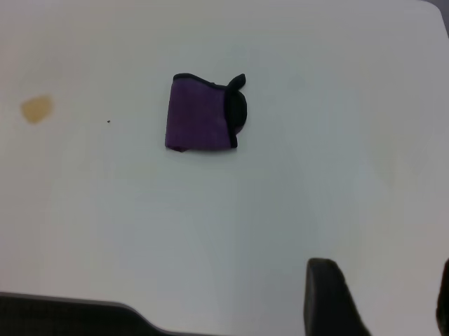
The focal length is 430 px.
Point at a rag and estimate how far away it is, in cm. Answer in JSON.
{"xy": [200, 115], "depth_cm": 57.6}
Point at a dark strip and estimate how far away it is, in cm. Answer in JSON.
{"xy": [71, 315], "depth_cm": 45.4}
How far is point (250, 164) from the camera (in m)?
0.563
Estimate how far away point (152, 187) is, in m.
0.541
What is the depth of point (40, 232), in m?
0.505
